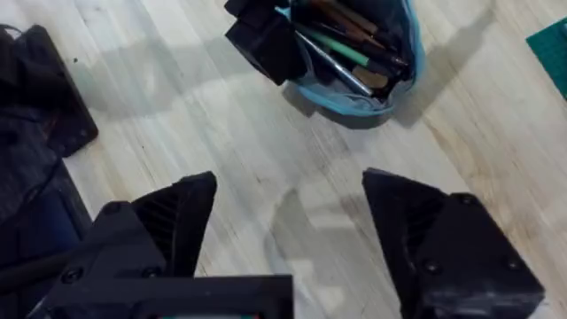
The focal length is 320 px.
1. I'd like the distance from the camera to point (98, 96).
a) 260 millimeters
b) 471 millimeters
b
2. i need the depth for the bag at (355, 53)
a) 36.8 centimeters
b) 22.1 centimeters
a
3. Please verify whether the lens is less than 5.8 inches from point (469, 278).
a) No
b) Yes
b
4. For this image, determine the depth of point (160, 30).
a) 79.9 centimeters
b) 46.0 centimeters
b
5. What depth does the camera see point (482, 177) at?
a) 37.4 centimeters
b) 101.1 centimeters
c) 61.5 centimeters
a
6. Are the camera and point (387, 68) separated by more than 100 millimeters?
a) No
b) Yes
b
